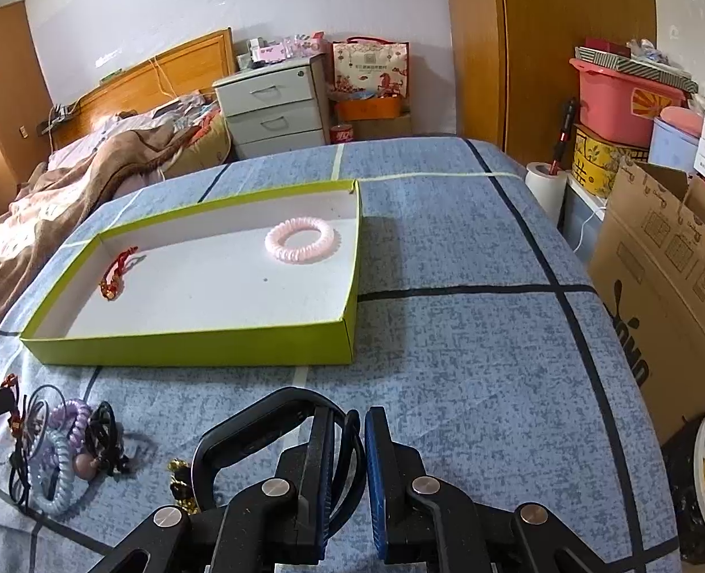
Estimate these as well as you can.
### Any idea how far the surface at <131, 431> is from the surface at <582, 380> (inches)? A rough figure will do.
The distance is about 10in.

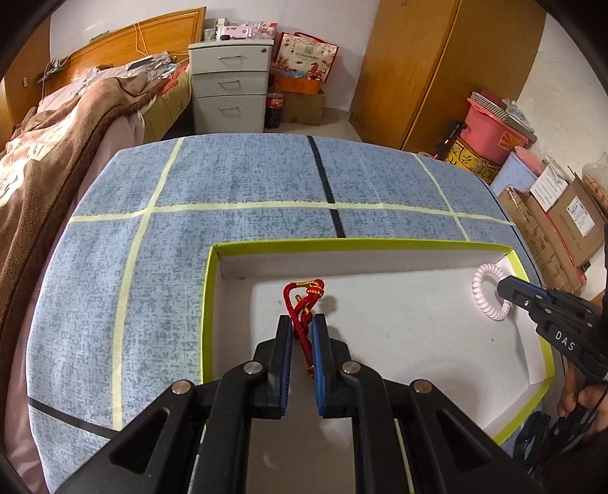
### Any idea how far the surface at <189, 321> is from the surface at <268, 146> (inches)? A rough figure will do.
The distance is about 8in.

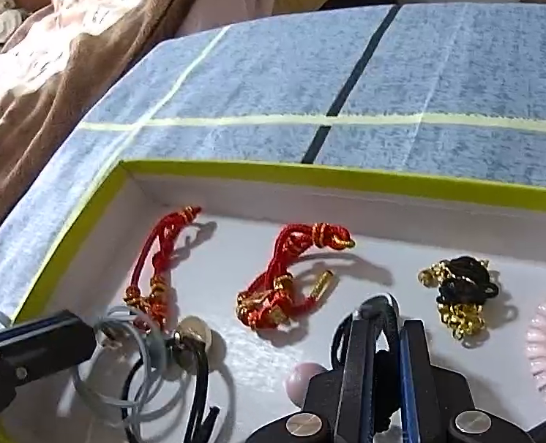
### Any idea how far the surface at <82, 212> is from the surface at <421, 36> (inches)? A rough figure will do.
The distance is about 8in.

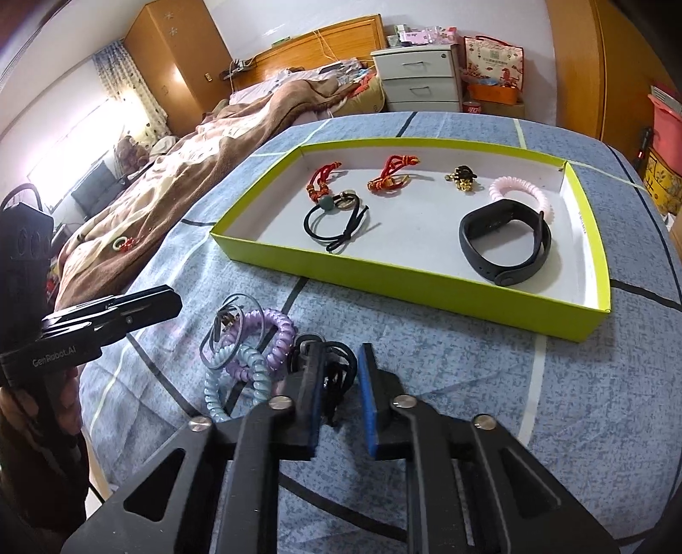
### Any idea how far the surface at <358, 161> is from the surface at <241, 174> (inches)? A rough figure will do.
The distance is about 8in.

